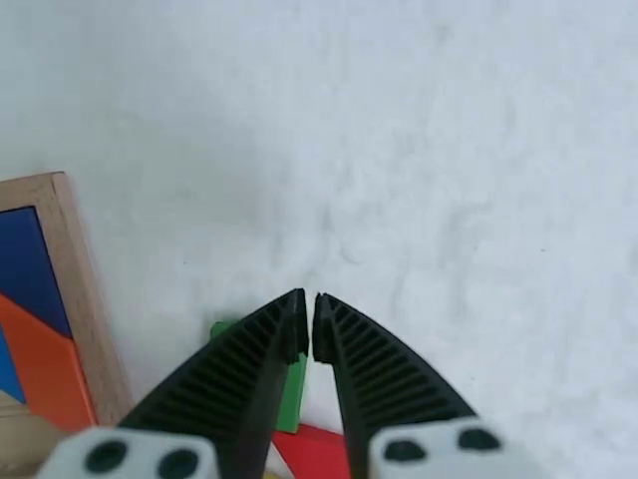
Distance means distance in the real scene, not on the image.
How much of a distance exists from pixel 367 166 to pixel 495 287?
6.3 centimetres

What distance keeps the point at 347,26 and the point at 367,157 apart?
0.138ft

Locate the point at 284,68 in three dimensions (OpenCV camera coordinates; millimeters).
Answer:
(-15, -57, 150)

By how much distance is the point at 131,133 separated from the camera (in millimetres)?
157

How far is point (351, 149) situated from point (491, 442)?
10.3 cm

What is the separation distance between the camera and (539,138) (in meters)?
0.149

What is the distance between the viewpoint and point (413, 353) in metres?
0.102

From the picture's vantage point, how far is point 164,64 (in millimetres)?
152

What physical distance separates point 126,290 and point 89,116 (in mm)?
63

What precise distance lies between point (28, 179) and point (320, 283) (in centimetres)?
10.6

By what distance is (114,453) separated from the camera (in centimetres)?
7.3

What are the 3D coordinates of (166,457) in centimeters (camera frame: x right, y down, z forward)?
(-2.6, 3.5, 7.3)

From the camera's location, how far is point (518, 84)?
5.75 inches

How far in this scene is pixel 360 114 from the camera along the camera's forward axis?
15.1cm

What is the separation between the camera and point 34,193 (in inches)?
6.04

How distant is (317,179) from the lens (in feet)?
0.512

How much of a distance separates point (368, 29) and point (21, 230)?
0.136 m

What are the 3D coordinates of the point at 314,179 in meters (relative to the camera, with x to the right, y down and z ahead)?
(-0.005, -0.021, 0.156)
